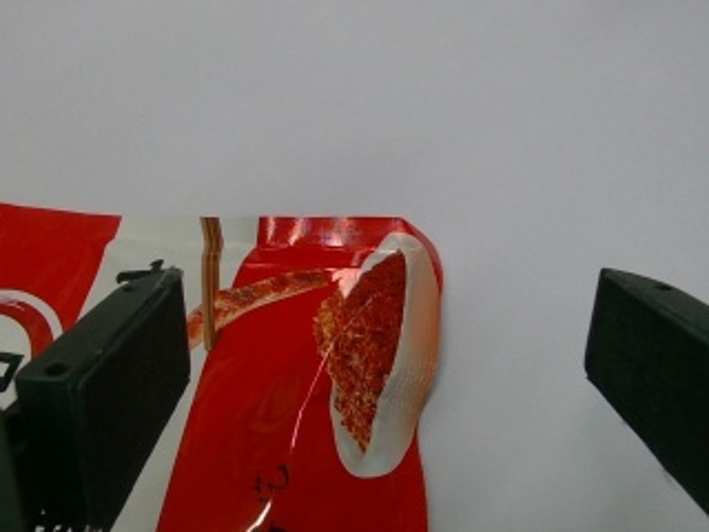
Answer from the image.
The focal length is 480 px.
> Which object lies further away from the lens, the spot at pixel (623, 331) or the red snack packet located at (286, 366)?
The red snack packet located at (286, 366)
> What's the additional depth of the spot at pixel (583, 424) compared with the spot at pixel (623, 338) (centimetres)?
4.6 centimetres
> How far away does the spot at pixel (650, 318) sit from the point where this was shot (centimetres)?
8.1 centimetres
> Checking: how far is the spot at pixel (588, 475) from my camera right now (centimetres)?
12.7 centimetres
